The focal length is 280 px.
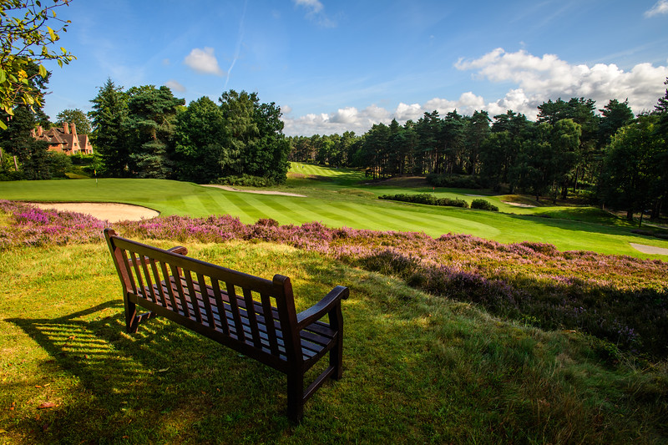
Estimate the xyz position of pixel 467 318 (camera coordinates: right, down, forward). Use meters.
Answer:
(2.19, 1.58, 4.58)

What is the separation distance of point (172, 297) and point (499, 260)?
9242mm

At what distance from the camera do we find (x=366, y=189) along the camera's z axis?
51.7 meters

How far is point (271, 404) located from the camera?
2682 mm

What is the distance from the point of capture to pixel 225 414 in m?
2.54

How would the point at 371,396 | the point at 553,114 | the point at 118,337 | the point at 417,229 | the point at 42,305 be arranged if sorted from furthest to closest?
the point at 553,114, the point at 417,229, the point at 42,305, the point at 118,337, the point at 371,396

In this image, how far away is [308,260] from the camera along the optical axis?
7.10 m

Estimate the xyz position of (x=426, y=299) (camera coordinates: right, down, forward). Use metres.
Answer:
(1.76, 1.46, 5.29)

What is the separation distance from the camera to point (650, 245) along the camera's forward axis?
1609 centimetres

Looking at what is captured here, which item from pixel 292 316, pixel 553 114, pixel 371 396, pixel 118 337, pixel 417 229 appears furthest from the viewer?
pixel 553 114

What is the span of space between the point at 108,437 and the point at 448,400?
2.98m

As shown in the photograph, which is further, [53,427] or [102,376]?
[102,376]

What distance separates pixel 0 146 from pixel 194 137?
2341 centimetres

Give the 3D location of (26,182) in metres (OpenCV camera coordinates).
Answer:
(-25.33, -3.30, 22.88)

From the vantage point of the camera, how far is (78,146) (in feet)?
230

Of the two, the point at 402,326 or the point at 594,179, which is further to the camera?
the point at 594,179

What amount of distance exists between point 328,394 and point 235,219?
30.5 feet

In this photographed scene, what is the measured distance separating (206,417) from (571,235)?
67.2 feet

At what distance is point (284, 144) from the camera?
1873 inches

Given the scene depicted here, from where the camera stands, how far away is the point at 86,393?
2.63 m

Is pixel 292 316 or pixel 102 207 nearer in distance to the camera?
pixel 292 316

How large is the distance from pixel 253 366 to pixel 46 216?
34.9 ft

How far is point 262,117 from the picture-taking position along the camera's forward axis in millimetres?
47625
